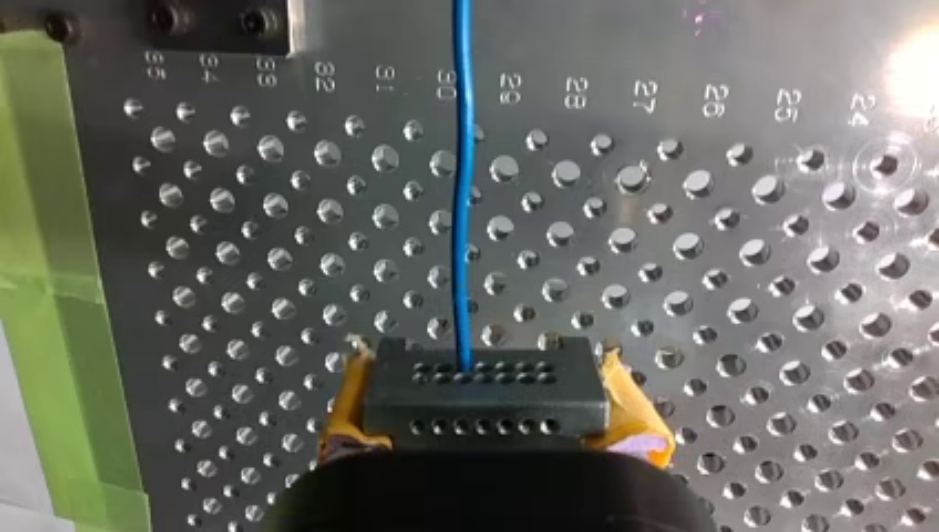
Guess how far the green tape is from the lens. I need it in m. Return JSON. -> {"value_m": 0.271}
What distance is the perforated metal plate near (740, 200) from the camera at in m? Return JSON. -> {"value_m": 0.203}
